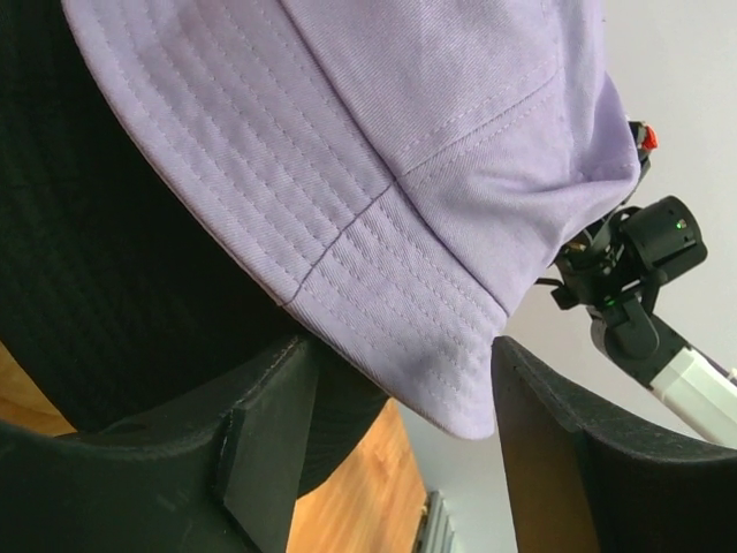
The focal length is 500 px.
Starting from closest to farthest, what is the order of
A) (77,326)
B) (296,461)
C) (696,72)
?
(296,461), (77,326), (696,72)

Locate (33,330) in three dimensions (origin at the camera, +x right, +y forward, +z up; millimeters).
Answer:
(-89, 139, -14)

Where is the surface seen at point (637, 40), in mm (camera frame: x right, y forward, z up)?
(409, 723, 359)

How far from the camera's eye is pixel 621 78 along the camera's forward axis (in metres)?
0.732

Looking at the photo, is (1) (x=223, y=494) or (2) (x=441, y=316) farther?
(2) (x=441, y=316)

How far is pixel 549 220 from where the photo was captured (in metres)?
0.161

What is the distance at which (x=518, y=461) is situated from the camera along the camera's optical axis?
107 millimetres

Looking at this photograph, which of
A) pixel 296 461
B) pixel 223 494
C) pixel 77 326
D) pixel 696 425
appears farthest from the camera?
pixel 696 425

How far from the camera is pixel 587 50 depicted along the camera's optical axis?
0.161 meters

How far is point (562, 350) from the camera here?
77.0cm

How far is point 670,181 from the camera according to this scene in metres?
0.721

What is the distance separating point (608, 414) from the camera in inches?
3.32

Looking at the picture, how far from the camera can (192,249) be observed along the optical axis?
6.03 inches

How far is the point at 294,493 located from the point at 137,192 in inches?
3.69

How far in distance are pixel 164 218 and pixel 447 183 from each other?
0.083 metres

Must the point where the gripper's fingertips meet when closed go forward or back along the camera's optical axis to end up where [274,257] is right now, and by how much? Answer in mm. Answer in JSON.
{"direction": "back", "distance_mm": 23}

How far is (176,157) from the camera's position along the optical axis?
0.405 feet

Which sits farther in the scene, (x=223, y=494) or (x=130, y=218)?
(x=130, y=218)

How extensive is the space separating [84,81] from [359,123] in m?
0.075

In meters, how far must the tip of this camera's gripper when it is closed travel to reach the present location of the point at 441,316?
0.014

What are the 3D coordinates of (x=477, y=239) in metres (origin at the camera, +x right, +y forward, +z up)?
(0.034, 0.151, 0.011)

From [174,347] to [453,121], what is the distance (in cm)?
10.6

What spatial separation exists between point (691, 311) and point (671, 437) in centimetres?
79.1

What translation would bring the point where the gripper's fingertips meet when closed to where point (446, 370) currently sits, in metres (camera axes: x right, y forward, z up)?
(0.013, 0.003, -0.009)

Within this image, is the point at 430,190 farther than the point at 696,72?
No

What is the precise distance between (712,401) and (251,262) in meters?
0.469

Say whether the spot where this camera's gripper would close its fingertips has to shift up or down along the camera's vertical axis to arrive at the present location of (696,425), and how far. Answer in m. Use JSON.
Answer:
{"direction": "down", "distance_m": 0.119}
